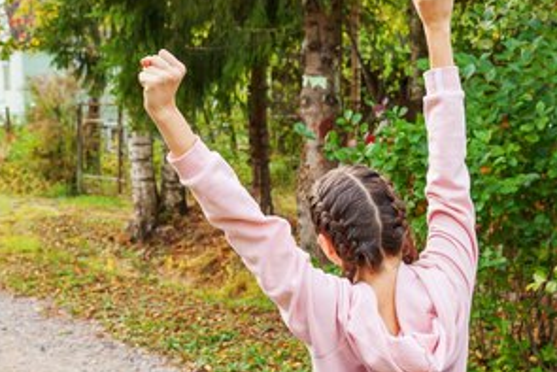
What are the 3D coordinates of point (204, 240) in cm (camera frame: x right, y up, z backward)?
(-92, -70, -1069)

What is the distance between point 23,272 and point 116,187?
279 inches

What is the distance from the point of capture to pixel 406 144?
192 inches

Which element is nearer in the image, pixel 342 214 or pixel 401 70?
pixel 342 214

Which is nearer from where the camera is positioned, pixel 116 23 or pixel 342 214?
pixel 342 214

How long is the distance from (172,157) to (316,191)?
1.44 feet

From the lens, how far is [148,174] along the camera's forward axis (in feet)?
36.1

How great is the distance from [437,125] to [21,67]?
3011 cm

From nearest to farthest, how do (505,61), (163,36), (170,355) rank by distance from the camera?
1. (505,61)
2. (170,355)
3. (163,36)

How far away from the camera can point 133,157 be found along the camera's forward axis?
11.0m

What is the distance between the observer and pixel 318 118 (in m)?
6.85

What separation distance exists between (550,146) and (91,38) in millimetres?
7341

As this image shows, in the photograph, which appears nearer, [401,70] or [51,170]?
[401,70]

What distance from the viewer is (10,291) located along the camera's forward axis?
8644mm

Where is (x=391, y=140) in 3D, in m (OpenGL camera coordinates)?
(0.67, 0.26, -5.00)

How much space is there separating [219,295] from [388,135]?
12.1 feet

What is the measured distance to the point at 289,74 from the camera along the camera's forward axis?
9.86 metres

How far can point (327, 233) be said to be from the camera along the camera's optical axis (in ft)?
6.77

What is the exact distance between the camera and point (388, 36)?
9.50 meters

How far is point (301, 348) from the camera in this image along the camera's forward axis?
630 centimetres

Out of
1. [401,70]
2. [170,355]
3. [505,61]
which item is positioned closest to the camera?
[505,61]

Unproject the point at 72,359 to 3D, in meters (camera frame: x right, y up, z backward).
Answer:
(-1.56, -1.32, -6.42)

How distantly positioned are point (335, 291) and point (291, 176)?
12825 mm
